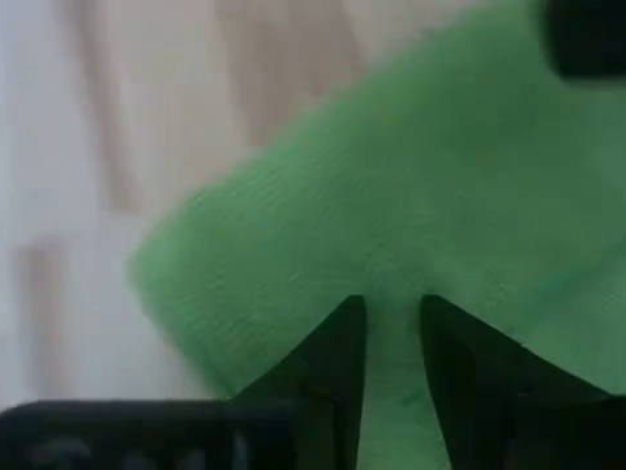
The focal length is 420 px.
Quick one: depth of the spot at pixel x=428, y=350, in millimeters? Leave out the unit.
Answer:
99
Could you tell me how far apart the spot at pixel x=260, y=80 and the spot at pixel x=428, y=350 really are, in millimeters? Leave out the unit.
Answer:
110
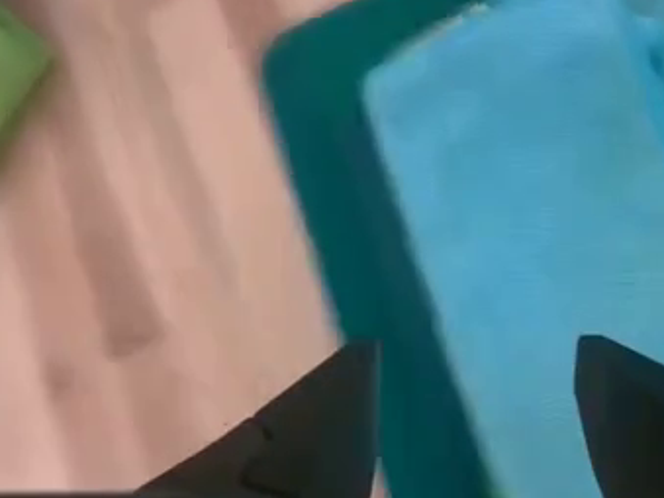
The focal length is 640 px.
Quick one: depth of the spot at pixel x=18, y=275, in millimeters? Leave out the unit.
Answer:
400
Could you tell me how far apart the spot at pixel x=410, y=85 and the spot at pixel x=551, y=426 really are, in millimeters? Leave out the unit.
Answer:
127
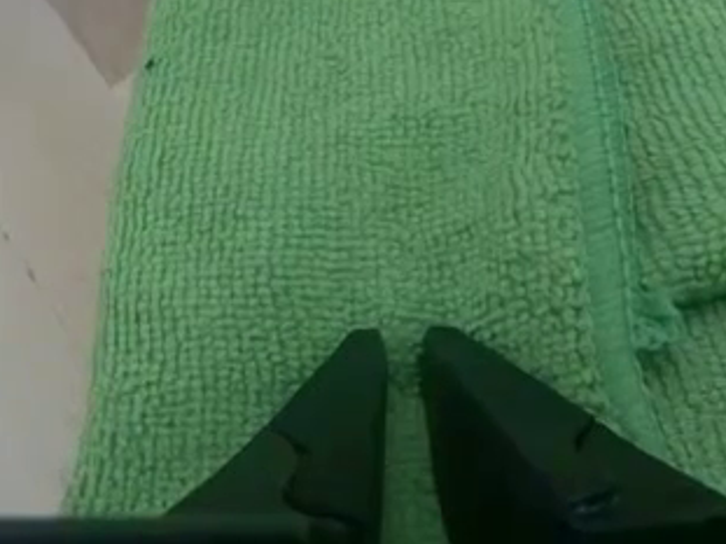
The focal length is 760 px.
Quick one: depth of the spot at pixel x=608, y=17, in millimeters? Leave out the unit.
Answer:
127
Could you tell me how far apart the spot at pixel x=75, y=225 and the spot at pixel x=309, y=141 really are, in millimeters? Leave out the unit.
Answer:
50
